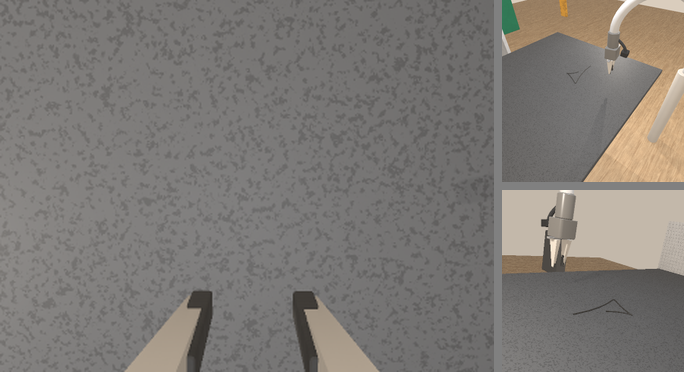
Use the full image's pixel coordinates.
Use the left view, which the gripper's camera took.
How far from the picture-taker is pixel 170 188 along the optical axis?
0.19 meters

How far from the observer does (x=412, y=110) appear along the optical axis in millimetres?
186

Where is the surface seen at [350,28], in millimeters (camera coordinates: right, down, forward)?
(59, -89, 180)

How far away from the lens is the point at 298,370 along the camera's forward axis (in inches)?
8.09

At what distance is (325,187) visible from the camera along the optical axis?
191 millimetres

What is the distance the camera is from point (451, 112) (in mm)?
186

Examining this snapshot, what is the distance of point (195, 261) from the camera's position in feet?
0.65

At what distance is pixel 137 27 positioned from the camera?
7.11 inches

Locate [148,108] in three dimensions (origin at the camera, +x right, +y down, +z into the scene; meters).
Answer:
(-0.056, -0.045, 0.186)

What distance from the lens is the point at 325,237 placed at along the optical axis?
195mm

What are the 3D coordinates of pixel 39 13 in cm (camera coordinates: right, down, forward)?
(-11.5, -9.5, 18.0)

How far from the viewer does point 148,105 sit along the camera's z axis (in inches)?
7.31
